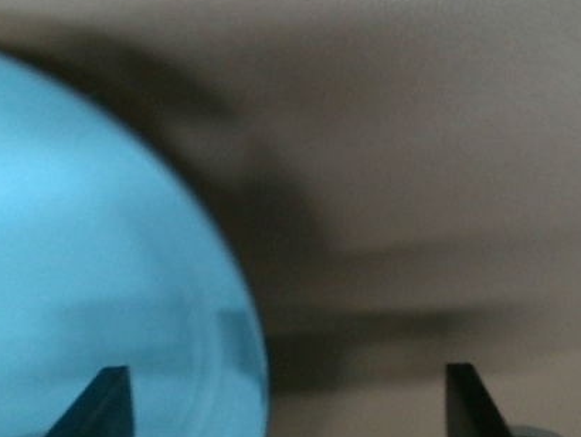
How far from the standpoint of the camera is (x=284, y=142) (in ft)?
0.523

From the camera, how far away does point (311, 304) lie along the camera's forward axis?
18.0 centimetres

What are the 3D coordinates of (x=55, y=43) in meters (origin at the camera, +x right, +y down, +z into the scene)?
(-0.065, -0.049, 0.154)

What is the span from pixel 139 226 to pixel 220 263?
0.088ft

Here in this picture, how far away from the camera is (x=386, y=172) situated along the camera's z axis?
16.0cm

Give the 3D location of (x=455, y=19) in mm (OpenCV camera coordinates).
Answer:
(44, -54, 141)

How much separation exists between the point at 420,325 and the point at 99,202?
0.108 meters

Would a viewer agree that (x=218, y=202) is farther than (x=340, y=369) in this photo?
No

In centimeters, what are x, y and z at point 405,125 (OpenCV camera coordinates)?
(3.3, -2.7, 15.4)

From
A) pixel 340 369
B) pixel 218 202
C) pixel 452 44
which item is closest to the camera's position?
pixel 452 44

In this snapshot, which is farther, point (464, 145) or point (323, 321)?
point (323, 321)

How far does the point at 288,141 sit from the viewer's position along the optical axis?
0.159 m

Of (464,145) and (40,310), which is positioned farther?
(40,310)

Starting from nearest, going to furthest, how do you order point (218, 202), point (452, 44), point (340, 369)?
1. point (452, 44)
2. point (218, 202)
3. point (340, 369)

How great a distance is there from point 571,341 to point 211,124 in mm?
135

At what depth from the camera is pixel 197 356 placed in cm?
18.6

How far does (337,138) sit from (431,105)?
2.8 cm

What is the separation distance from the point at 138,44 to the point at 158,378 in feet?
0.357

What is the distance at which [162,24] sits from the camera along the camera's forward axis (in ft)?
0.488

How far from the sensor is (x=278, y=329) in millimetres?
185

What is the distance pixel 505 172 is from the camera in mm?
157

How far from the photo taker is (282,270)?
176mm
